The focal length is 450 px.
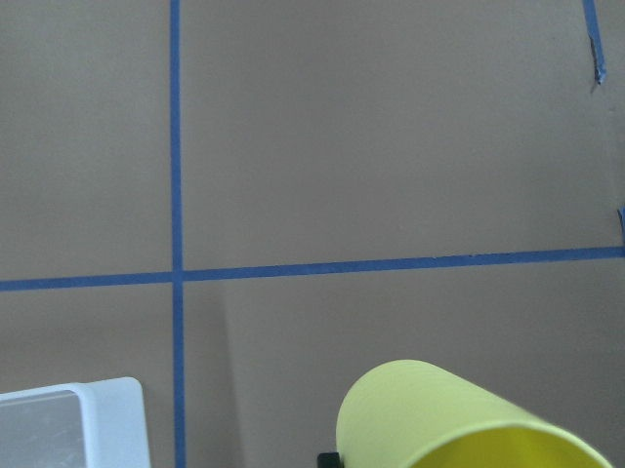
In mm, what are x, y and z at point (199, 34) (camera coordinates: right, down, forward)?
(-114, -204, 458)

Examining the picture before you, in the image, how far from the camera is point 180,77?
45.3cm

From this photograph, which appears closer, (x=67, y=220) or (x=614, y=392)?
(x=614, y=392)

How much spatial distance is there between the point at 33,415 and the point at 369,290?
325 mm

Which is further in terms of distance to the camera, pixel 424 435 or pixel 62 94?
pixel 62 94

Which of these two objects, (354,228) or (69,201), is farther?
(69,201)

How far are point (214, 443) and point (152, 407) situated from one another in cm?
6.4

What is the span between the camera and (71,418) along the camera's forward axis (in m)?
0.408

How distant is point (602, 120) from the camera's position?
0.410 metres

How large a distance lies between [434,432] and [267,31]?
42.4 centimetres

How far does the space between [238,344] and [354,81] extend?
10.62 inches

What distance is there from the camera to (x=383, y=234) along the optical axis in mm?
411

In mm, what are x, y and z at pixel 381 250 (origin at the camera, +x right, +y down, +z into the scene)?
(62, 12, 409)

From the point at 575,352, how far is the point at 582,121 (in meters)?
0.206

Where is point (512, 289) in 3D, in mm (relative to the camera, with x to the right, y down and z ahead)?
(173, 46, 394)

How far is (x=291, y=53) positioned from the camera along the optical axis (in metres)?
0.447

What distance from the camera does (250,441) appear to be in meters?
0.393

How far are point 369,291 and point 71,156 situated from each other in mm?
319

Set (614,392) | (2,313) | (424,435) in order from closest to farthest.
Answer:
(424,435) < (614,392) < (2,313)

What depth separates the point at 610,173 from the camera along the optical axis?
0.402m

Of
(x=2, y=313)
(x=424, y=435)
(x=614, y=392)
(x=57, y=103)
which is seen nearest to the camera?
(x=424, y=435)

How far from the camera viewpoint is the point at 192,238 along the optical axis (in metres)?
0.426

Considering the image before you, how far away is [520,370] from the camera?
0.383 metres
